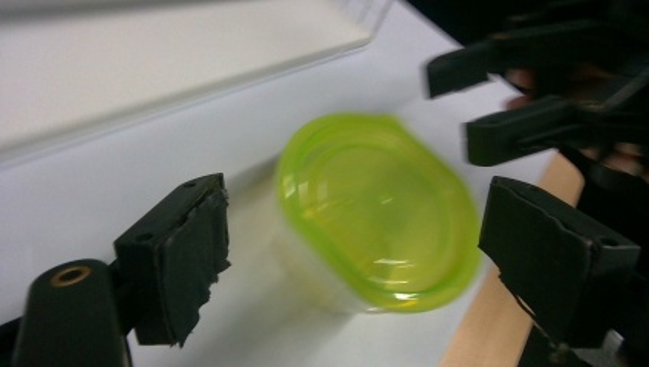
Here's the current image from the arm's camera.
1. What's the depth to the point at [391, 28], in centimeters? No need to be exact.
Approximately 42 centimeters.
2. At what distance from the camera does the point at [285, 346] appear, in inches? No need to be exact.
Approximately 6 inches.
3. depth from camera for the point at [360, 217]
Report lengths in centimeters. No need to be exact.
Approximately 15 centimeters.
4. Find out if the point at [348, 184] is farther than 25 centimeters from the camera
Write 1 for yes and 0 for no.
0
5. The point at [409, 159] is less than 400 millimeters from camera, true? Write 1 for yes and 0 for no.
1
